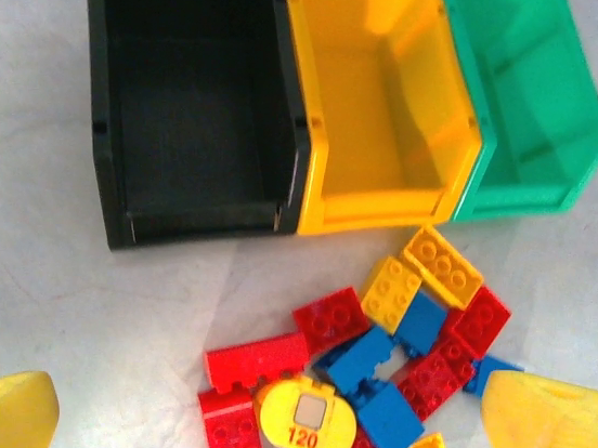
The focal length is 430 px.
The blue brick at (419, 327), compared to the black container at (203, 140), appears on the right side in the image.
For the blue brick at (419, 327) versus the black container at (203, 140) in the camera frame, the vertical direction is down.
